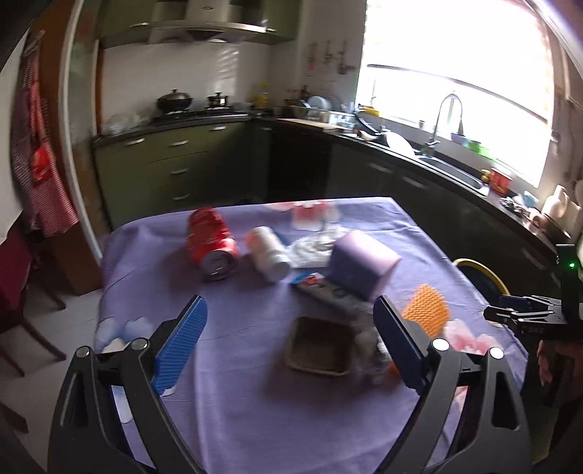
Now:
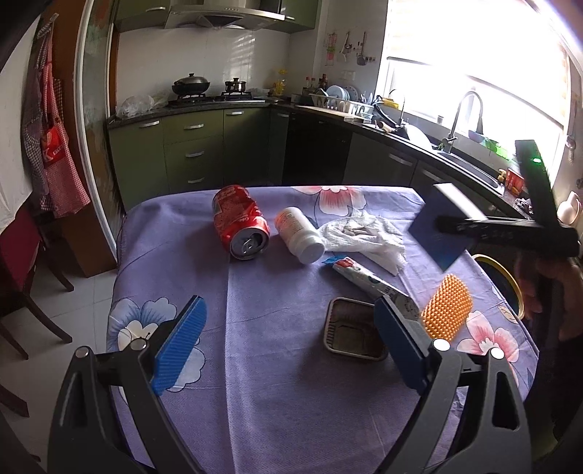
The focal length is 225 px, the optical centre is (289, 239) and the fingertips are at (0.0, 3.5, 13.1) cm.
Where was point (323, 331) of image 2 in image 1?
[288, 348]
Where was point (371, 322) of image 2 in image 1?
[336, 338]
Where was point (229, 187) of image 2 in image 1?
[202, 209]
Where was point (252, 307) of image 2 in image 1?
[222, 325]
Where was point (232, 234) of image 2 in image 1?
[202, 257]
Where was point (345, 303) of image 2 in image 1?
[310, 320]
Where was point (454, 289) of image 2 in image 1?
[430, 299]
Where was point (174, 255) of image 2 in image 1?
[151, 276]
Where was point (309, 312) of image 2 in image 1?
[276, 329]
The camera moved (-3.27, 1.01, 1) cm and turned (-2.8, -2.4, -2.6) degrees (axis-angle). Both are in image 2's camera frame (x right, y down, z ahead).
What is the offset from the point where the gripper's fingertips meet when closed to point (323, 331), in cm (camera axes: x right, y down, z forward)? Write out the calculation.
Same point in image 1: (288, 348)
Lens distortion: too large to triangulate
Depth ≈ 23.1 cm
Right of the camera ≈ 3.8 cm
Down from the camera ≈ 10.2 cm
From the fingertips = (right, down, depth) - fingertips = (3.8, 10.2, 23.1) - (0.0, 3.5, 13.1) = (3.8, 6.7, 10.0) cm
Between the fingers? no
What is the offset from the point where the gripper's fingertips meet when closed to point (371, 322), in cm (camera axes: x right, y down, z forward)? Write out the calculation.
Same point in image 1: (336, 338)
Lens distortion: too large to triangulate
Depth ≈ 23.5 cm
Right of the camera ≈ 9.5 cm
Down from the camera ≈ 9.7 cm
From the fingertips = (right, down, depth) - fingertips = (9.5, 9.7, 23.5) - (0.0, 3.5, 13.1) = (9.5, 6.2, 10.4) cm
Between the fingers? no
